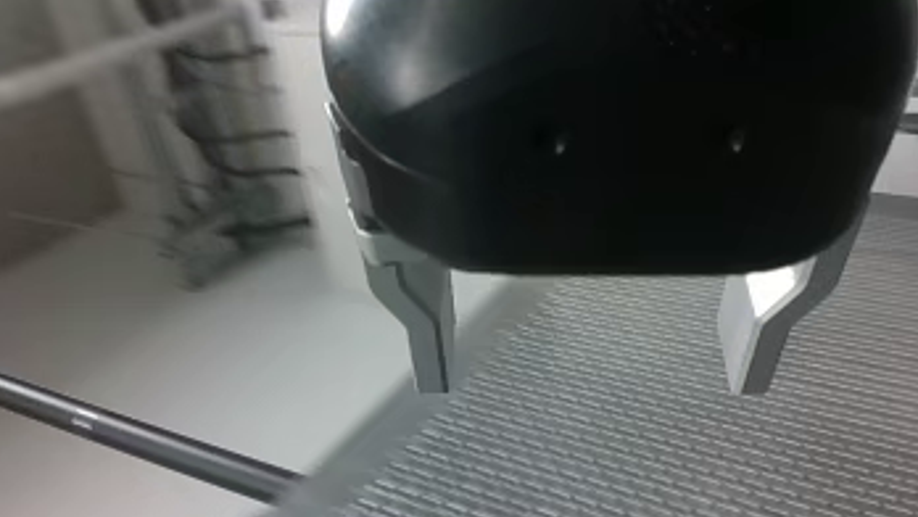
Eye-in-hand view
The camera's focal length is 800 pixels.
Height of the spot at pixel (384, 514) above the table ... 0 centimeters.
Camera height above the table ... 40 centimeters.
